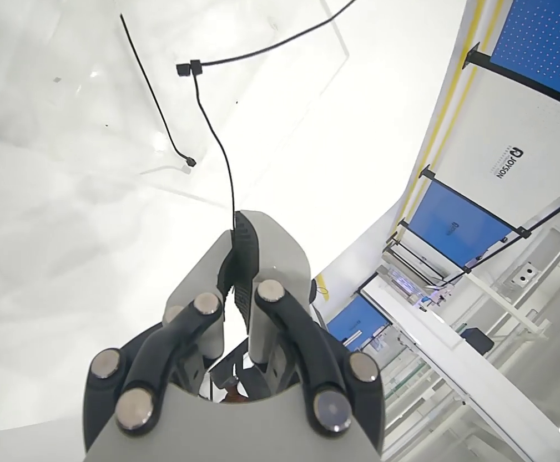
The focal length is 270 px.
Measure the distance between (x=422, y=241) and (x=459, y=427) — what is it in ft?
9.80

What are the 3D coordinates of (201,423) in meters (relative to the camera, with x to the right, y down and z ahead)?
(-0.018, 0.044, 0.060)

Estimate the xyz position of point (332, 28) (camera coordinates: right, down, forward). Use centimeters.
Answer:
(3.4, -12.9, 16.9)

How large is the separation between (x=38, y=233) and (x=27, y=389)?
0.17 meters

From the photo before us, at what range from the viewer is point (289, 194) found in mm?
278

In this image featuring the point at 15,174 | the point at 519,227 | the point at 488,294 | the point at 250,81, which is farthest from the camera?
the point at 488,294

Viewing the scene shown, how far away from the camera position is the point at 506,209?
256.9cm

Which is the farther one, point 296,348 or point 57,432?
point 57,432

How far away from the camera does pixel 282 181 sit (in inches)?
10.02

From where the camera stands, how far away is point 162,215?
179 mm

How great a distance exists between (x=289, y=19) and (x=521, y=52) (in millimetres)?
2221

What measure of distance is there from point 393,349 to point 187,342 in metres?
6.20

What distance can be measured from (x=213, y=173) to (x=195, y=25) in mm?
93

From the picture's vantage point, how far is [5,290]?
13.2 cm

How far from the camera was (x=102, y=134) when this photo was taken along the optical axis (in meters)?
0.12

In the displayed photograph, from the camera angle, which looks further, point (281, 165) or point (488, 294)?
point (488, 294)

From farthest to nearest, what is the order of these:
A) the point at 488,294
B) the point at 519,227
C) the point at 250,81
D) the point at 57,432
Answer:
1. the point at 488,294
2. the point at 519,227
3. the point at 57,432
4. the point at 250,81

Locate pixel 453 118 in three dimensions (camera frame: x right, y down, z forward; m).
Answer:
(1.462, -0.935, 2.379)

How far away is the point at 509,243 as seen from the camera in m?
2.80

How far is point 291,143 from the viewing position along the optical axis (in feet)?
0.73

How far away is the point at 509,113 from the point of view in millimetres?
1975

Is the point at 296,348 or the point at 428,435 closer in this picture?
the point at 296,348

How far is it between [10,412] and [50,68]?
297 mm
